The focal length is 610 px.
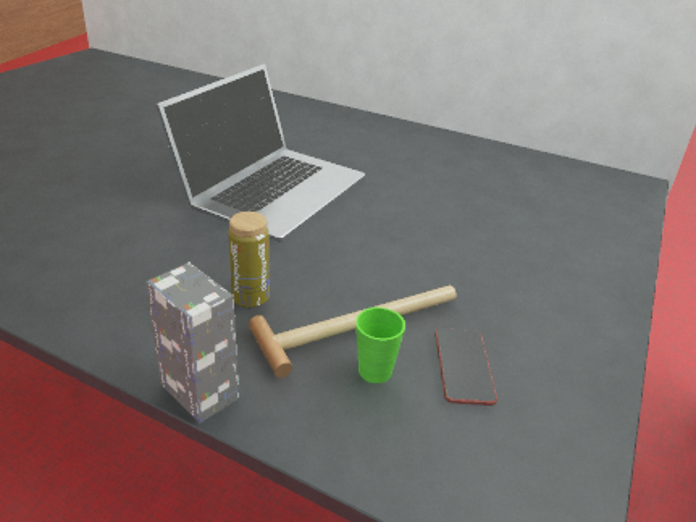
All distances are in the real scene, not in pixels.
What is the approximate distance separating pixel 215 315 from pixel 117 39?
5.582ft

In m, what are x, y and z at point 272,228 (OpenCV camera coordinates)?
(-0.147, -0.062, 1.158)

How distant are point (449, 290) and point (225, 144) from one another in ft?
1.952

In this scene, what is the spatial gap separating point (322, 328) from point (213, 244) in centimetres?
32.6

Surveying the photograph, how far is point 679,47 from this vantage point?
4.328ft

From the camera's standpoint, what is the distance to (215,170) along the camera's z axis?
1269 mm

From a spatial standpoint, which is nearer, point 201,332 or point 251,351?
point 201,332

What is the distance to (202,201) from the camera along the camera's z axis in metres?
1.230

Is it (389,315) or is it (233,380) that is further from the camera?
(389,315)

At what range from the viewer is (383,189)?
52.83 inches

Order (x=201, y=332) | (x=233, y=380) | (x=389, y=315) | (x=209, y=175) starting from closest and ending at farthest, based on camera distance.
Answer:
(x=201, y=332), (x=233, y=380), (x=389, y=315), (x=209, y=175)

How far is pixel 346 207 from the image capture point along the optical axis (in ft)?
4.154

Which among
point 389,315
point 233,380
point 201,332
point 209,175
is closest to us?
point 201,332

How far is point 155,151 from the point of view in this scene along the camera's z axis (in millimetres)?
1442

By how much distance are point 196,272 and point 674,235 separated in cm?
232.0

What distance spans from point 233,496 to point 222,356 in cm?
77.8

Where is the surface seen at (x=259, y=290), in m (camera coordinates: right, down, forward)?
(-0.141, 0.046, 0.958)

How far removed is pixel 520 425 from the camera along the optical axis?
81.3cm

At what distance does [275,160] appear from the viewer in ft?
4.609

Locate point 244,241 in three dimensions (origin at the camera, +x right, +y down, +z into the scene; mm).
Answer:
(-155, -29, 900)

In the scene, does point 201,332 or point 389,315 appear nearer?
point 201,332

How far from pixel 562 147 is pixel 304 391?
3.416 feet

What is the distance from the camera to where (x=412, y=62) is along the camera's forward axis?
5.281 feet
